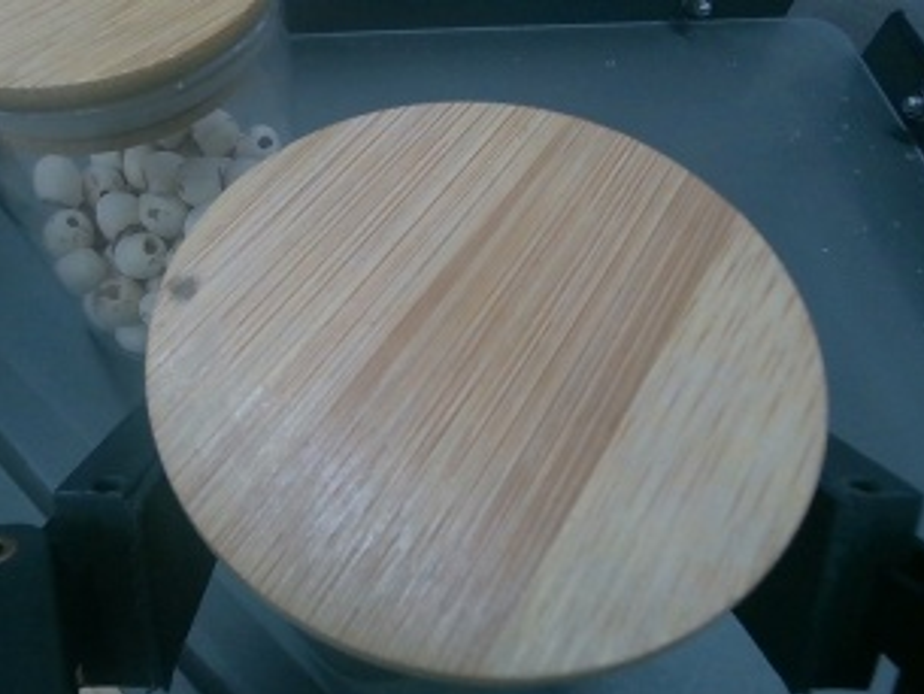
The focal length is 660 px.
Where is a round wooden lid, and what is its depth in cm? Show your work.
Pixel: (486, 362)
Edge pixels: (148, 345), (823, 441)
Apparent span = √((823 − 148)² + (441 − 345)²) = 682 px
Actual span ≈ 5.4 cm
Distance = focal length × actual span / apparent span = 660 × 5.4 / 682 = 5.2 cm
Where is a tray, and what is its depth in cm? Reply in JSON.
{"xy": [749, 95], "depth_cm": 20.7}
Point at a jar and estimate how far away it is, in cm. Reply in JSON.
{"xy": [107, 101], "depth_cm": 8.9}
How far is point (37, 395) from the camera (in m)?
0.156
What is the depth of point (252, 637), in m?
0.131
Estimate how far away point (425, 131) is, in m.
0.068
